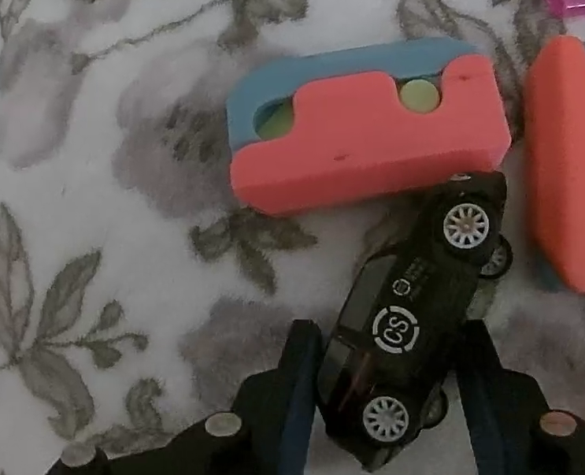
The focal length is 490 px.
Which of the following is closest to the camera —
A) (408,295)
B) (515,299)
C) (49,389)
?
(408,295)

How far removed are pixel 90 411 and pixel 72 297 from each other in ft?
0.121

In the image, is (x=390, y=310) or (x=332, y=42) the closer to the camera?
(x=390, y=310)

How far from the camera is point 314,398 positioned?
0.103 metres

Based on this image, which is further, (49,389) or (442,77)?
(49,389)

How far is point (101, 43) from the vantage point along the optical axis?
156 mm

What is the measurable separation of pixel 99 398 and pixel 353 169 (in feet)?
0.348

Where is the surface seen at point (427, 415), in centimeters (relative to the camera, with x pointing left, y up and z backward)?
(-2.9, -4.0, -10.0)

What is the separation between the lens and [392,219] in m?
0.131

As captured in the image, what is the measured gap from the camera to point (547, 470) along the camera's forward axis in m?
0.063

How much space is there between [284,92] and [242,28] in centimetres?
4.0

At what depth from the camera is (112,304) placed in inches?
5.63

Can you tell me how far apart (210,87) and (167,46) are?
0.024 metres

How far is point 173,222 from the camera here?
142 mm

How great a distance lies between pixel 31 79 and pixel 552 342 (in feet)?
0.655

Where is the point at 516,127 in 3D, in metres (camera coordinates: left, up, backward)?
(-0.065, 0.032, -0.128)

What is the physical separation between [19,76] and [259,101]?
11.2 cm

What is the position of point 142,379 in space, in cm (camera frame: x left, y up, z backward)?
(4.7, -4.3, -13.9)

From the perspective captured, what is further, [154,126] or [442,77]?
[154,126]

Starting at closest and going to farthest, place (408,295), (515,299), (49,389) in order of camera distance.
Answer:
(408,295) < (515,299) < (49,389)

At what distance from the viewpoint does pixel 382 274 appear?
104mm

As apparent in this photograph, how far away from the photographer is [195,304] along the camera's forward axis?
0.453 ft

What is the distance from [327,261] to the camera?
0.133 m
